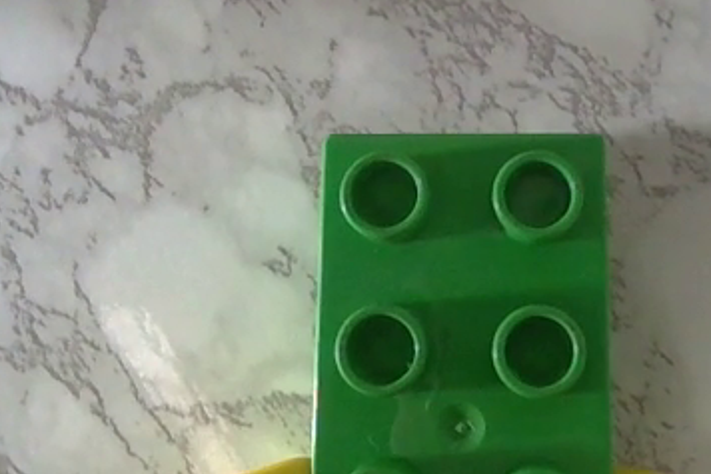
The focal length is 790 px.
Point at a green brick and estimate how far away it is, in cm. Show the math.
Pixel: (442, 437)
Opposite edges: (316, 407), (608, 407)
Apparent span = 608 - 316 = 292 px
True span ~ 3.0 cm
Distance from the camera = focal length * true span / apparent span = 790 * 3.0 / 292 = 8.1 cm
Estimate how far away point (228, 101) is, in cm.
11.2
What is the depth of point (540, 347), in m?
0.08
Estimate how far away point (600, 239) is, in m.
0.08
